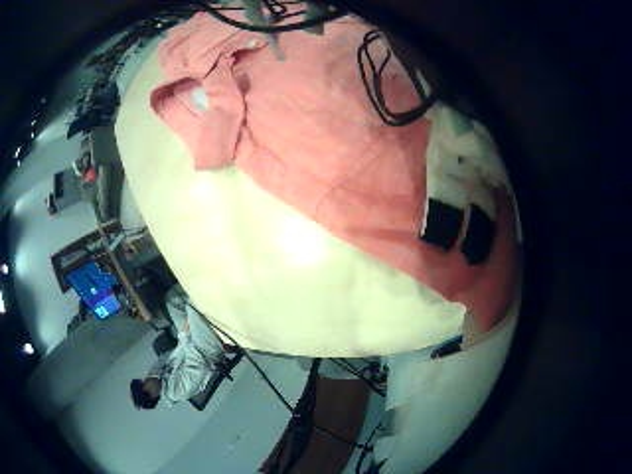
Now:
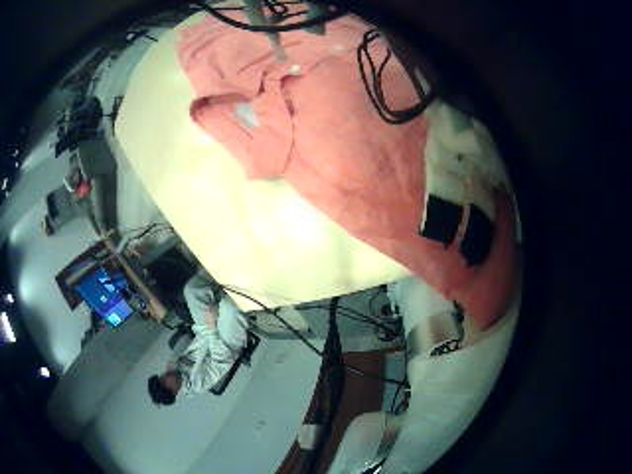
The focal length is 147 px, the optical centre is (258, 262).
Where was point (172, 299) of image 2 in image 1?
[159, 301]
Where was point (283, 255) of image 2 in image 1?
[267, 309]
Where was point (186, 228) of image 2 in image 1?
[168, 251]
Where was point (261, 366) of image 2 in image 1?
[242, 379]
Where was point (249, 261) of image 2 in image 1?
[231, 304]
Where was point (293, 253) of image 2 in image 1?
[278, 310]
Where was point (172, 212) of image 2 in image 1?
[155, 231]
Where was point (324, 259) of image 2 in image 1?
[313, 324]
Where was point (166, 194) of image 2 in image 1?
[150, 212]
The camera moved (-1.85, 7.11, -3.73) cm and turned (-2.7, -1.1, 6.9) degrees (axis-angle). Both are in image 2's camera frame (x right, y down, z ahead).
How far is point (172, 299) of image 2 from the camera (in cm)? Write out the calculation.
Match in image 1: (159, 301)
Lens distortion: too large to triangulate
Depth ~ 172.2 cm
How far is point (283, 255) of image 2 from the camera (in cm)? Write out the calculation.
Match in image 1: (267, 309)
Lens distortion: small
With the camera's turn undone = (267, 309) rotated by (2.7, 1.1, -6.9) degrees = (275, 300)
Parallax in y = 300 - 255 = 45 px
Pixels from centre = 300 - 262 = 38 px
Depth = (focal length * move down - pixels from centre * move ahead) / parallax = (147 * 7.11 - 38 * (-3.73)) / 45 = (1045.17 - (-141.74)) / 45 = 1186.91 / 45 = 26.4 cm
